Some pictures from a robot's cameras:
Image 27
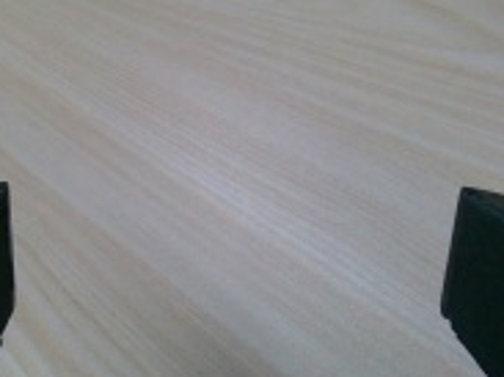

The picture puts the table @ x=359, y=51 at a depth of 22.3 cm.
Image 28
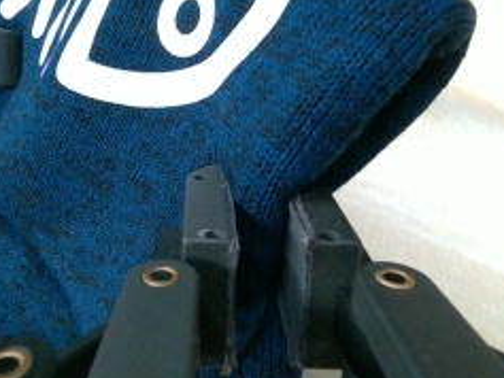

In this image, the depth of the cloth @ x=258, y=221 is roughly 9.4 cm.
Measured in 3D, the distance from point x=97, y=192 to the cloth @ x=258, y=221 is 8.2 cm.
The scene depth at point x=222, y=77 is 11.2 cm.
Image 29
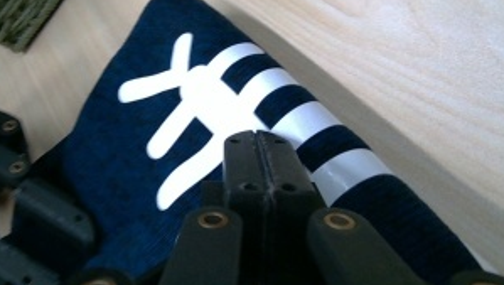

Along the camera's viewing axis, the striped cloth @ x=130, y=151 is 14.5 cm out.
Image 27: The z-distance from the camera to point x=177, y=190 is 19.9 cm.
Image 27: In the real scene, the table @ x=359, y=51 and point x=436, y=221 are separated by 7.6 cm, point to point.
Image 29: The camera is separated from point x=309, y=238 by 7.0 cm.
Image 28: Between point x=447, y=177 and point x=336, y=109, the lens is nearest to point x=336, y=109.
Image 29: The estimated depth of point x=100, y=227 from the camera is 15.0 cm.
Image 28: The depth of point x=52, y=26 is 17.3 cm.
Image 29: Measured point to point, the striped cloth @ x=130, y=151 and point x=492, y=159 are 12.2 cm apart.
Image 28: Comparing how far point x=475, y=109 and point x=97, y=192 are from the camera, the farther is point x=475, y=109.
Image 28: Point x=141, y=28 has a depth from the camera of 14.3 cm.
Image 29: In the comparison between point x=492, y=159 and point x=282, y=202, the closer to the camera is point x=282, y=202.
